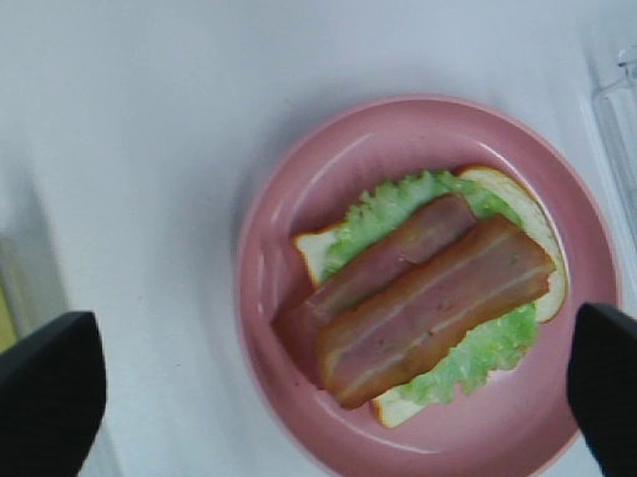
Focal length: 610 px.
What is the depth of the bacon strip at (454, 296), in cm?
31.8
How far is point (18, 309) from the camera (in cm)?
31.1
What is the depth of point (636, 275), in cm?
37.3
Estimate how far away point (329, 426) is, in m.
0.32
